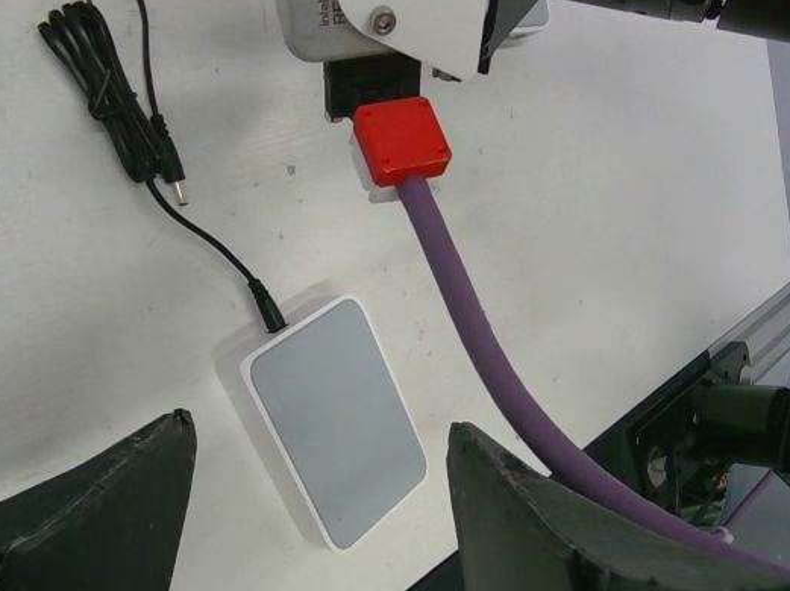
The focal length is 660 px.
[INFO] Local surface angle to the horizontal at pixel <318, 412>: 1 deg
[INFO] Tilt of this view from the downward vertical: 42 deg
